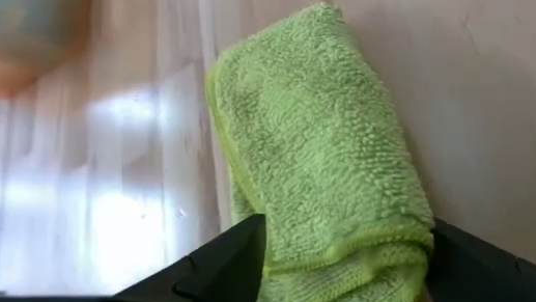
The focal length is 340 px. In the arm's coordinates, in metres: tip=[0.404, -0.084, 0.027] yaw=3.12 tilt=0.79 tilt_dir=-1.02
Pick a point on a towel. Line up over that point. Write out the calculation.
Towel: at (325, 175)
Where the gripper would land: (347, 231)
Offset right in the picture ≈ -0.003 m
Offset up in the picture ≈ 0.017 m
Picture right, in the arm's axes = (cos(yaw), sin(yaw)) = (cos(3.12), sin(3.12)) = (-1.000, 0.022)
Picture up, in the arm's axes = (-sin(yaw), cos(yaw)) = (-0.022, -1.000)
Move = offset right × picture right + offset up × picture up = -0.003 × (-1.000, 0.022) + 0.017 × (-0.022, -1.000) = (0.003, -0.017) m
New position = tip + move = (0.404, -0.084) + (0.003, -0.017) = (0.407, -0.101) m
Length of the move = √(0.003² + (-0.017)²) = 0.017 m
Lined up before the move (within 0.02 m)? 0.017 < 0.02, so yes
